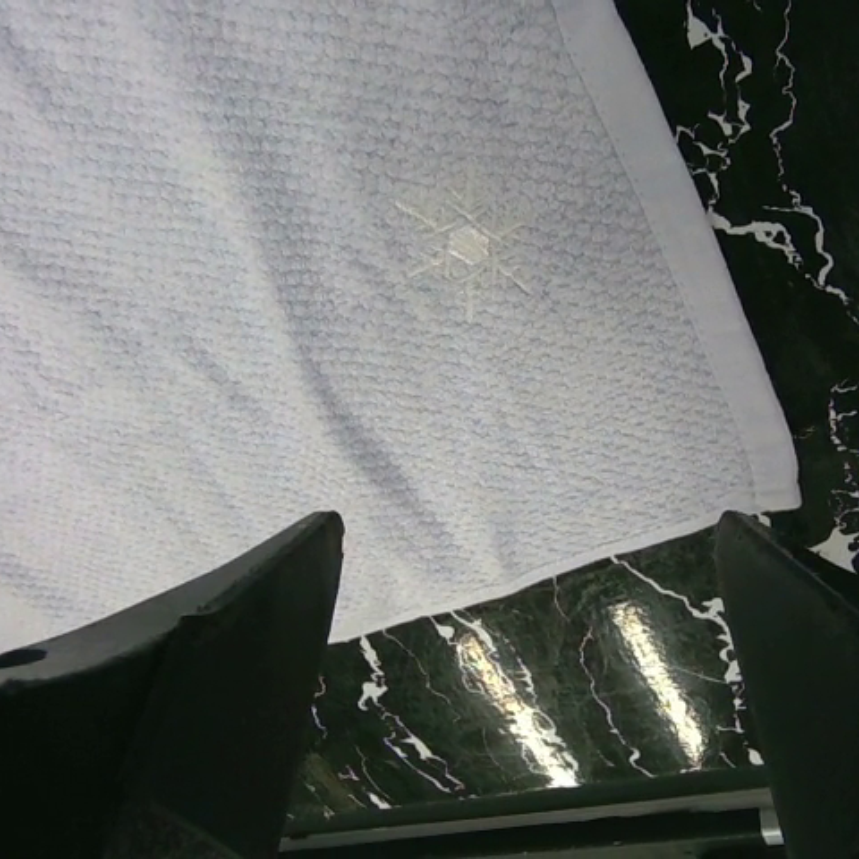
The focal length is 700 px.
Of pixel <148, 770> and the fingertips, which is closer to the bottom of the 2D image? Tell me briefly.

Pixel <148, 770> is closer to the bottom edge than the fingertips.

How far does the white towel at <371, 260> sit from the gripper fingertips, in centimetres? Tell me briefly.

My estimate: 10.3 centimeters.

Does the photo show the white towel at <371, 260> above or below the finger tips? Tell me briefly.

In the photo, the white towel at <371, 260> is above the finger tips.

